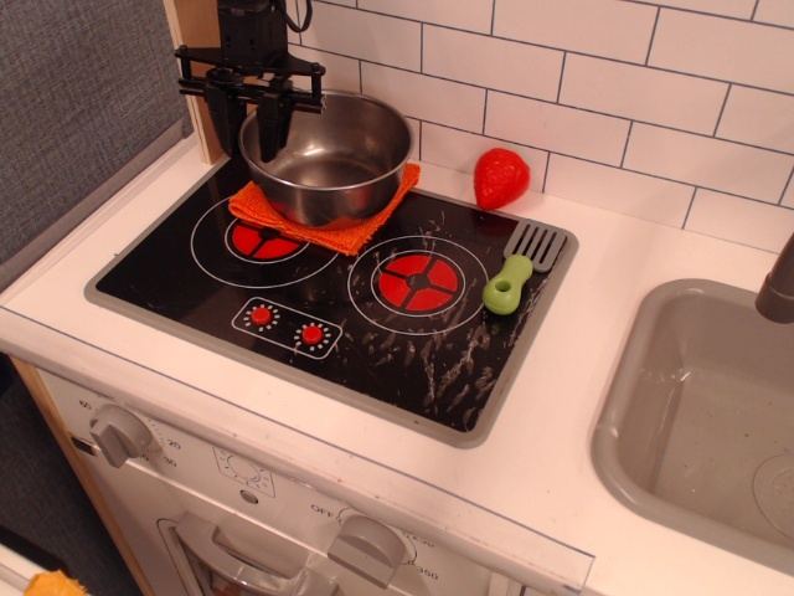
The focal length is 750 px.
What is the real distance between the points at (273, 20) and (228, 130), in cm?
7.9
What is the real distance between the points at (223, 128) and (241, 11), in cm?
8.1
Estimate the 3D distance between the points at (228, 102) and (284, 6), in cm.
7.3
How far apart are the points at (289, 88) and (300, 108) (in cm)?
1.7
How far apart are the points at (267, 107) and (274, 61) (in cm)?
3.1
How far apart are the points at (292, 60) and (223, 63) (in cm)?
4.4
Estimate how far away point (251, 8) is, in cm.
46.1
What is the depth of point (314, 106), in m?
0.49
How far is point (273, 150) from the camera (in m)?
0.51
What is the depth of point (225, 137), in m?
0.52
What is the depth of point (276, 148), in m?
0.51
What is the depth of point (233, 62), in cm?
48.5
